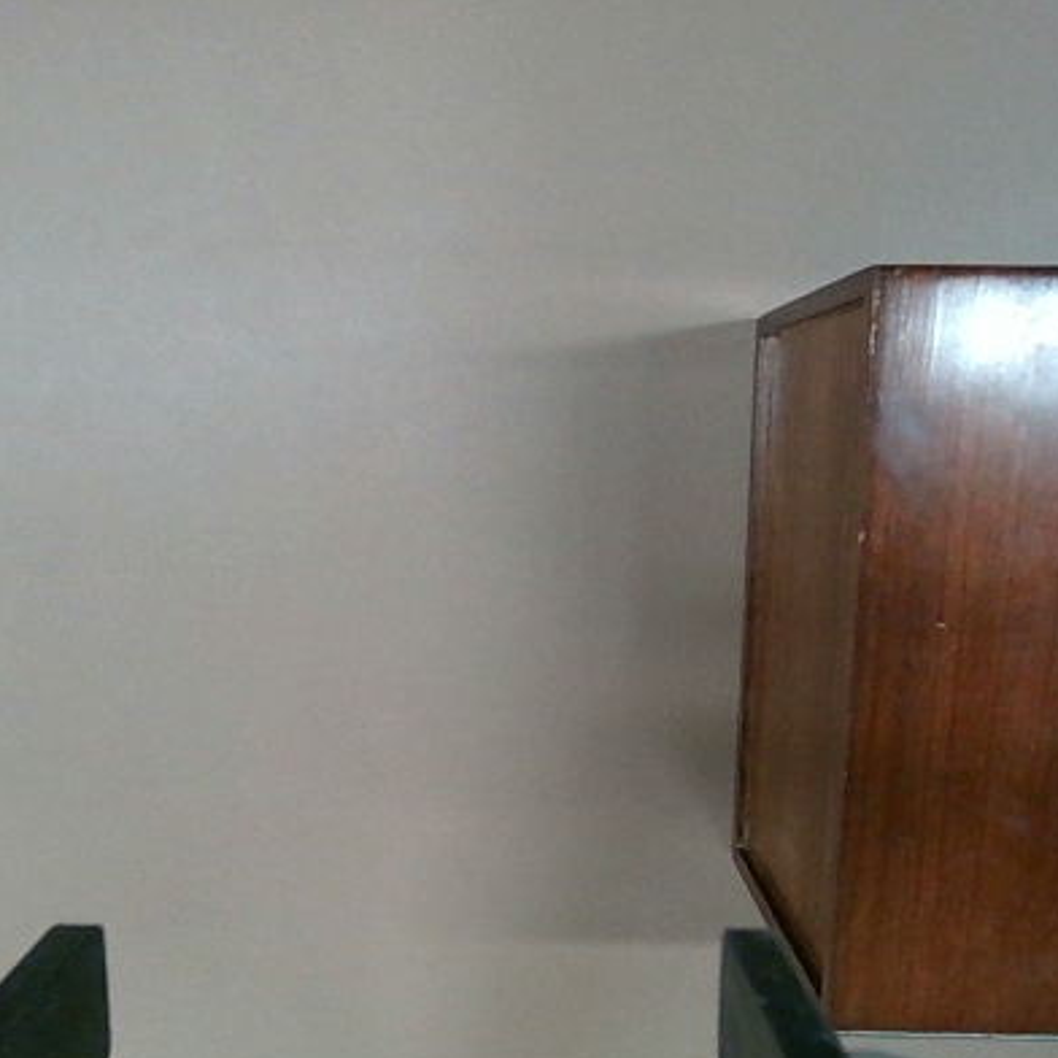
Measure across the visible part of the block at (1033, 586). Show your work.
True size ≈ 33.7 cm
Opposite edges: (1033, 271), (1033, 1032)
Apparent size = 1032 − 271 = 761 px
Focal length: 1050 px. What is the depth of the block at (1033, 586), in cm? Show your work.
Distance = focal length × true size / apparent size = 1050 × 33.7 / 761 = 46.5 cm
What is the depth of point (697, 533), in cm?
65.9
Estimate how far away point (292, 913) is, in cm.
70.3
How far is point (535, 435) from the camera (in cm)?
65.4
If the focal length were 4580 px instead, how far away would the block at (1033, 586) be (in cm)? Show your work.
Distance = focal length × true size / apparent size = 4580 × 33.7 / 761 = 202.8 cm
